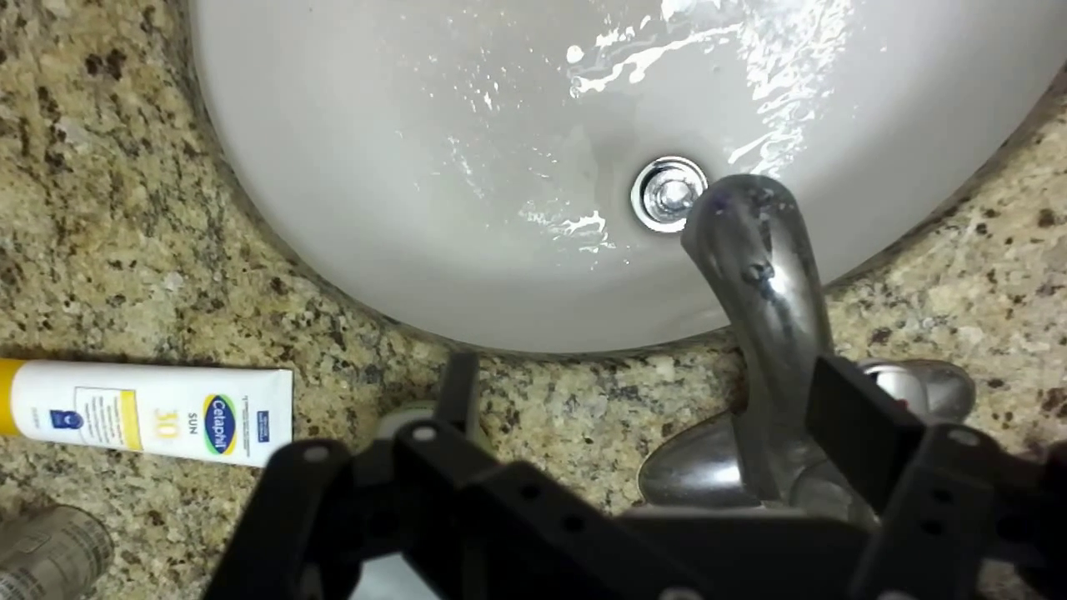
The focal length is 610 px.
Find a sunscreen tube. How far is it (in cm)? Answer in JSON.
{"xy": [171, 412], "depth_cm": 30.8}
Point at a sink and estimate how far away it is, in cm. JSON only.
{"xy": [375, 167], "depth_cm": 29.3}
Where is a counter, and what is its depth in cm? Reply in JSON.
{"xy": [142, 275], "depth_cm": 30.6}
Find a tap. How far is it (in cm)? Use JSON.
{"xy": [771, 301], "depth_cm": 21.0}
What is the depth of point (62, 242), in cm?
30.7
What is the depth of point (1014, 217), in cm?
25.8
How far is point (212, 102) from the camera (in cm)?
29.3
